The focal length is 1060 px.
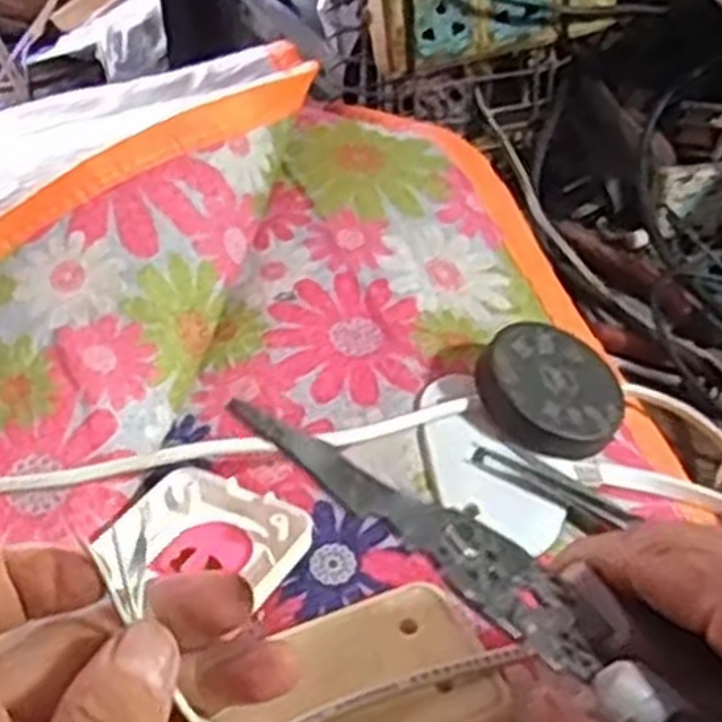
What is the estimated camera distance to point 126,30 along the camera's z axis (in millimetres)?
1812

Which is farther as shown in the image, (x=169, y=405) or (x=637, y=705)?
(x=169, y=405)

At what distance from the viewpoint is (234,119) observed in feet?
1.545

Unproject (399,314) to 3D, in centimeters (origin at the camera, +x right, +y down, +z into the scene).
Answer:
(1.7, -2.0, 46.3)

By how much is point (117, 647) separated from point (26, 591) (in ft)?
0.092

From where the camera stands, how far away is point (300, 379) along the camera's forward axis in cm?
43.4

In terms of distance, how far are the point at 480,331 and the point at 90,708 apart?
0.271 metres

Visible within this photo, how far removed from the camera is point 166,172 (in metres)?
0.441

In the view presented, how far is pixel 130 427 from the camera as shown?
1.287 ft

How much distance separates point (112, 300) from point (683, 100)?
1.268 ft

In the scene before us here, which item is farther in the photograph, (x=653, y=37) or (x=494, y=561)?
(x=653, y=37)

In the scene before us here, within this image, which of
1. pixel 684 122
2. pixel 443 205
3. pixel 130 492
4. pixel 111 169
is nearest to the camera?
pixel 130 492

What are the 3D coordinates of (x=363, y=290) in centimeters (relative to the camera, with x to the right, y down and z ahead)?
(0.1, -3.1, 47.1)

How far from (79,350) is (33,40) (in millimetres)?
1806

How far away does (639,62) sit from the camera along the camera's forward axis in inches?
26.02

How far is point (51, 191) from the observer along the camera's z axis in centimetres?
43.1

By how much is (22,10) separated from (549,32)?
5.730 ft

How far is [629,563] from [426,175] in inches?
11.54

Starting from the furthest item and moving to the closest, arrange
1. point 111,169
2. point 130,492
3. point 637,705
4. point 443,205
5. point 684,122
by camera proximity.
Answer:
point 684,122 > point 443,205 > point 111,169 > point 130,492 > point 637,705

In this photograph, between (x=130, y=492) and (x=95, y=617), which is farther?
(x=130, y=492)

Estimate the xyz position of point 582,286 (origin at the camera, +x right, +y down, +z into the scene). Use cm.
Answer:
(11.2, -3.8, 54.7)

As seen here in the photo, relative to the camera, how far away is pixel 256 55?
2.184 feet

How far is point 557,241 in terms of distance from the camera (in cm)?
57.2
